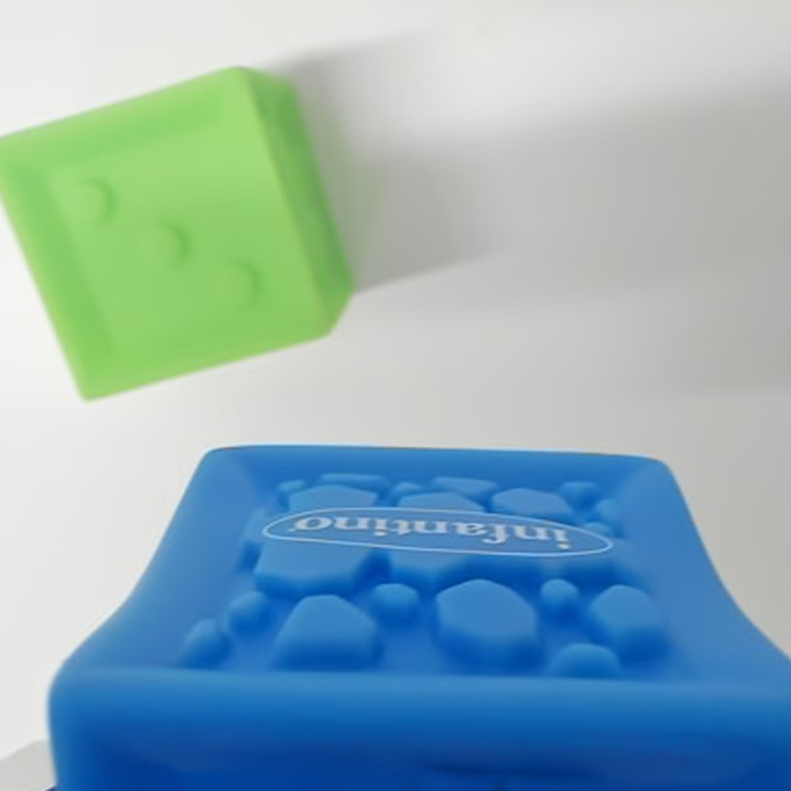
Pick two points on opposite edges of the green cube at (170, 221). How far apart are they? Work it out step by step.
Real span ≈ 5.4 cm
Edges: (133, 98), (214, 366)
Span in the image = √((214 - 133)² + (366 - 98)²) = 280 px
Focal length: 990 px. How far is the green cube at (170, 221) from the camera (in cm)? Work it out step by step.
Depth = focal length × real span / span in the image = 990 × 5.4 / 280 = 19.1 cm
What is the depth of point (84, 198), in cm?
19.9
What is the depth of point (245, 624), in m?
0.078
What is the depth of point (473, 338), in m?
0.258
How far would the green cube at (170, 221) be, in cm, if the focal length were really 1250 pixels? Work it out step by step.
Depth = focal length × real span / span in the image = 1250 × 5.4 / 280 = 24.1 cm
